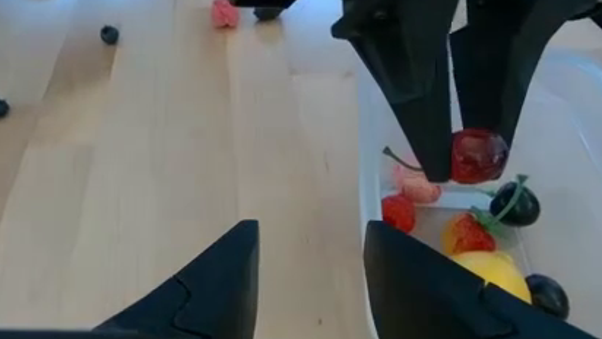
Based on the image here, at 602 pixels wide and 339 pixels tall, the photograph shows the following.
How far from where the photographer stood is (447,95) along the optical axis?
20.9 cm

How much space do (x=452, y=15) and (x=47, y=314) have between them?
0.795 feet

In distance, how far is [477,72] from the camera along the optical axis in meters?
0.230

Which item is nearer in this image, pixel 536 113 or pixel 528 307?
pixel 528 307

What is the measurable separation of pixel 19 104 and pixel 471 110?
1.054 feet

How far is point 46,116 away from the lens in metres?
0.341

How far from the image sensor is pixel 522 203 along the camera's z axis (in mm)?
278

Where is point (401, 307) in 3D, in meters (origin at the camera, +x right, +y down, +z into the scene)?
(0.018, 0.025, 0.086)

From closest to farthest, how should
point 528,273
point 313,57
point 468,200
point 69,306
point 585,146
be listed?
point 69,306
point 528,273
point 468,200
point 585,146
point 313,57

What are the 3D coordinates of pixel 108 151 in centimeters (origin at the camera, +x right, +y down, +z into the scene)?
(-13.4, -1.3, 31.9)

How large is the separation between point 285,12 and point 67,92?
8.37 inches

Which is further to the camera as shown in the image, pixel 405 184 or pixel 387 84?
pixel 405 184

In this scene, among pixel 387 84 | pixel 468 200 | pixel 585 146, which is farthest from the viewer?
pixel 585 146

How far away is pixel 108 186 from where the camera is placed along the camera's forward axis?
29.8cm

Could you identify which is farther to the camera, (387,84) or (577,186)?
(577,186)

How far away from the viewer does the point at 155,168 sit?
31.1 cm

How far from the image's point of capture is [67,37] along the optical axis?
1.354 feet

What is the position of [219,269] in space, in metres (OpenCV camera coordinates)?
(-0.014, 0.017, 0.078)

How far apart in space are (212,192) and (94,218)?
7.4 cm

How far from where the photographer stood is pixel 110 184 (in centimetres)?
29.9

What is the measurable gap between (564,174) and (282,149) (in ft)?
0.614

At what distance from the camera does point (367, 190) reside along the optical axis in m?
0.307
